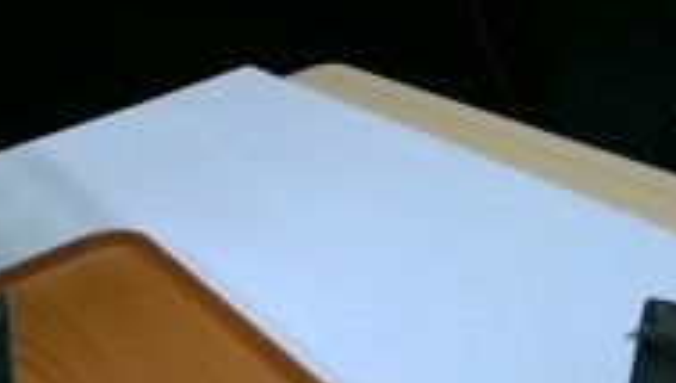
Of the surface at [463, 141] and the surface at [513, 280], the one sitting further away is the surface at [463, 141].
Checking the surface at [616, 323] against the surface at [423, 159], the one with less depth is the surface at [616, 323].
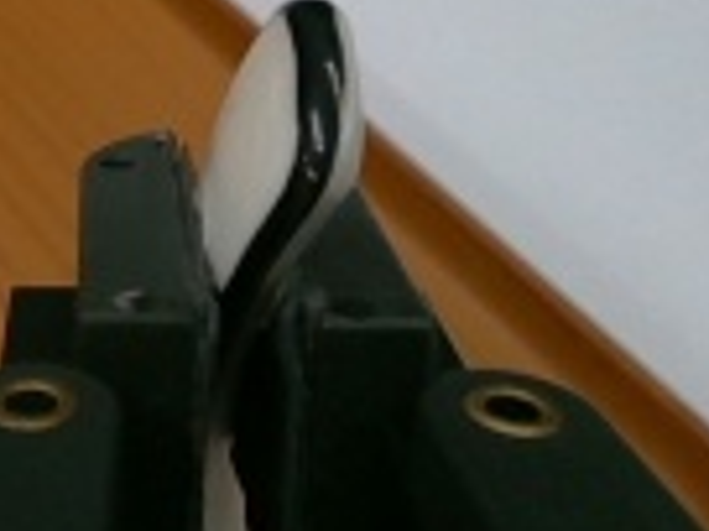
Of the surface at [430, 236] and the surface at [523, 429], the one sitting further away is the surface at [430, 236].
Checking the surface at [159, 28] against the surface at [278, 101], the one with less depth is the surface at [278, 101].
